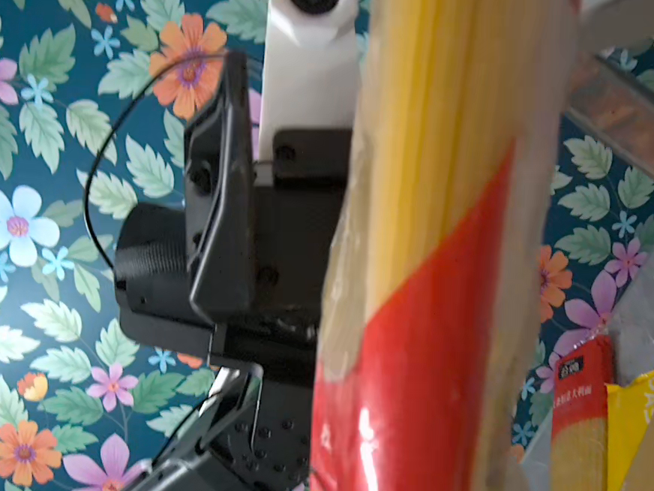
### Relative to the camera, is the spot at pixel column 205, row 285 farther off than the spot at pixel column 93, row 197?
no

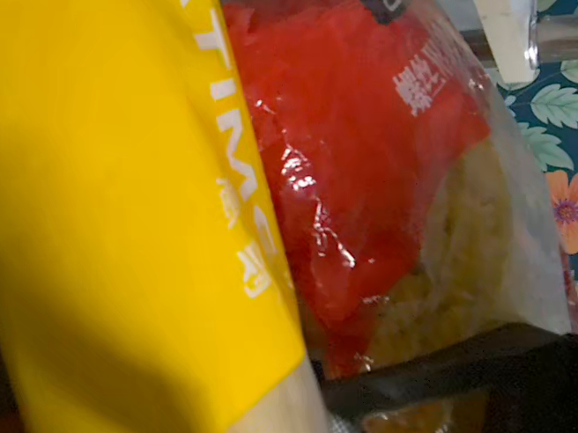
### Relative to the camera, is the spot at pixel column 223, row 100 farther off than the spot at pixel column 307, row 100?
no

